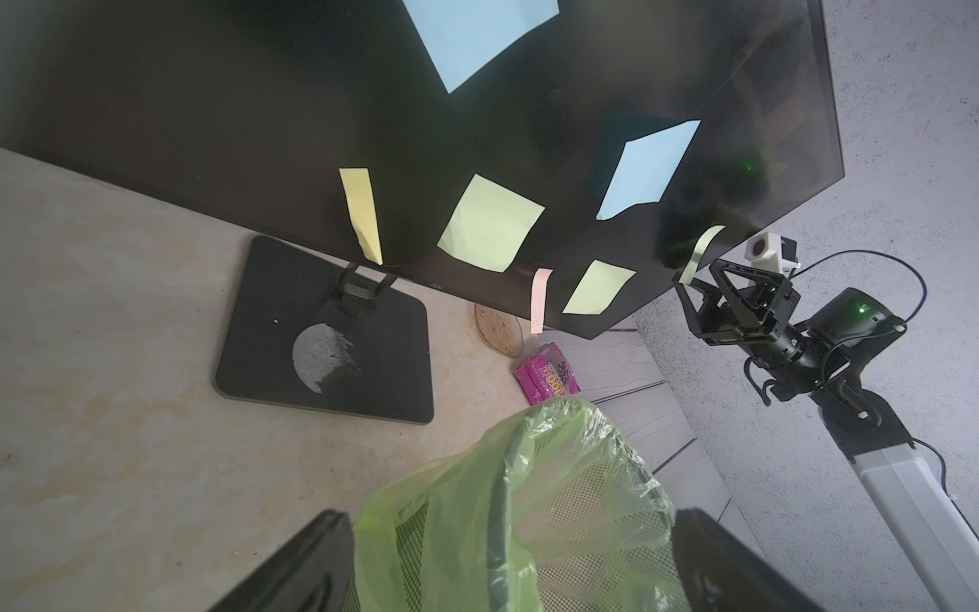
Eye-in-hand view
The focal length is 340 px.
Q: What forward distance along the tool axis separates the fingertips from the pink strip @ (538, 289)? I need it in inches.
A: 12.2 in
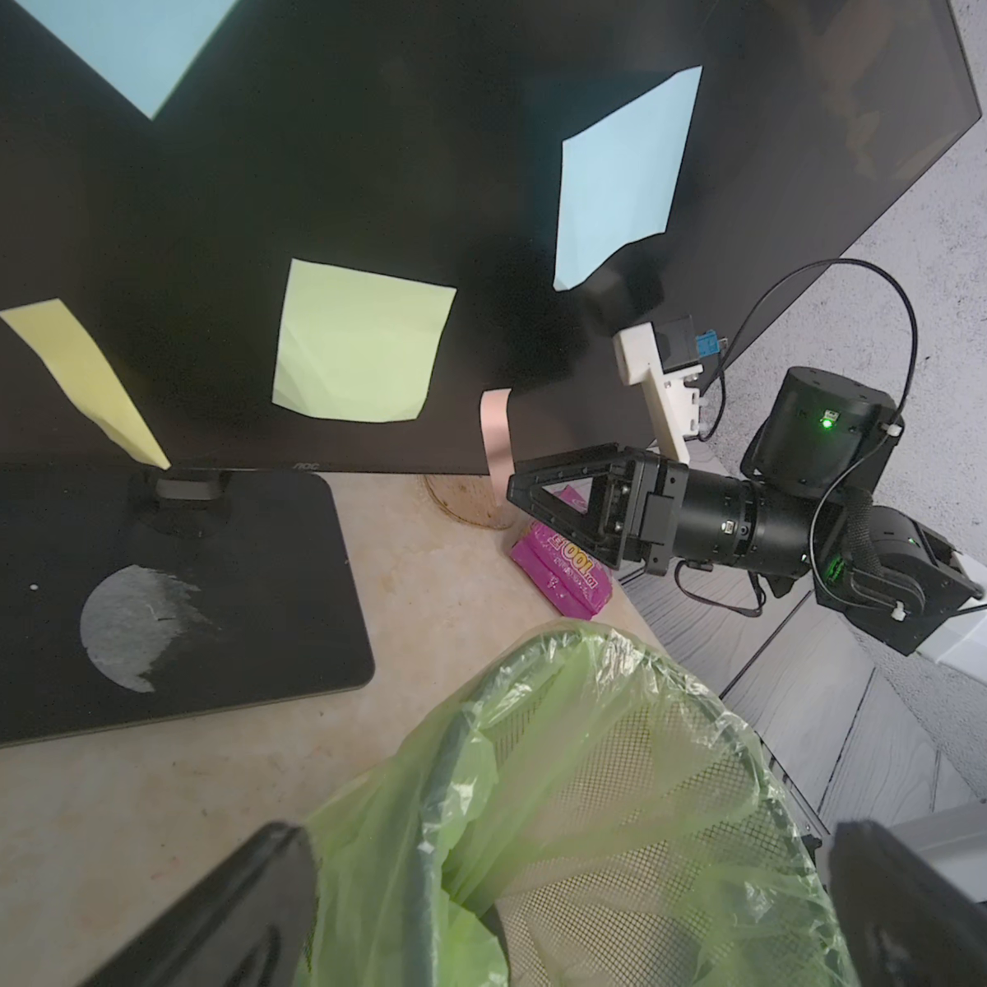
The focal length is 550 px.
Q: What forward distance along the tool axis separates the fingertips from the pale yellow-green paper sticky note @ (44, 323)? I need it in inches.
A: 5.8 in
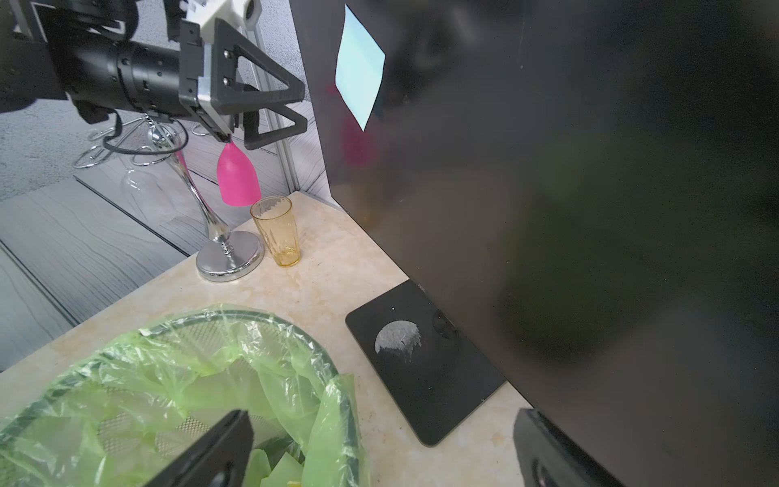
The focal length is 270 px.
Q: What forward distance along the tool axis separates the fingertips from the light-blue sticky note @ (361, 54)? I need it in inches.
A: 9.2 in
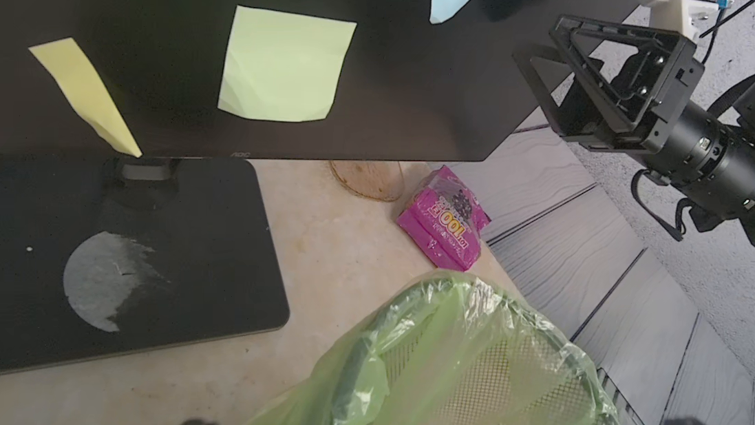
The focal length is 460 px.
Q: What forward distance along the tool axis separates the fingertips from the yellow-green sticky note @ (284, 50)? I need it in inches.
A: 9.0 in
